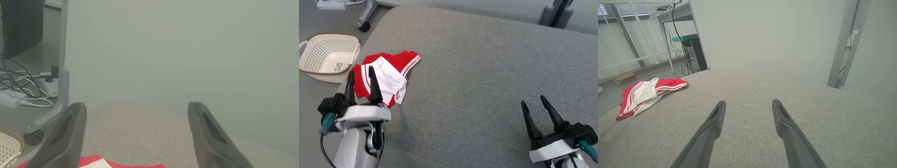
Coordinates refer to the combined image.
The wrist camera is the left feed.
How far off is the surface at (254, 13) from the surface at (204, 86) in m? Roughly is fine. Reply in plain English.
The distance from the surface at (204, 86) to the surface at (254, 13) is 0.23m.

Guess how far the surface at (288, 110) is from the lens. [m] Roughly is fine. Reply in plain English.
The camera is separated from the surface at (288, 110) by 0.69m.

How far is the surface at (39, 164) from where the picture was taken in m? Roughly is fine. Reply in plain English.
Judging by eye, the surface at (39, 164) is 0.07m from the camera.

